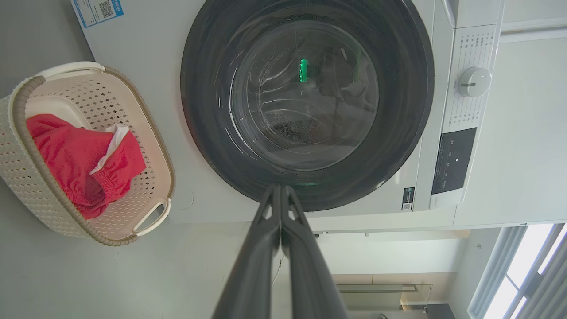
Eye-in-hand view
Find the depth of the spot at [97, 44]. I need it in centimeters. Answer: 39.9
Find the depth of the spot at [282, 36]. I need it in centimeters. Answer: 38.2
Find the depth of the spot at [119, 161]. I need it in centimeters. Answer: 35.6
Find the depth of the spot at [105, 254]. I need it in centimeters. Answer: 44.3
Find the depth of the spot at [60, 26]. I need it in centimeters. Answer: 37.4
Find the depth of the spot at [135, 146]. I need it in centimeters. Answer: 39.0
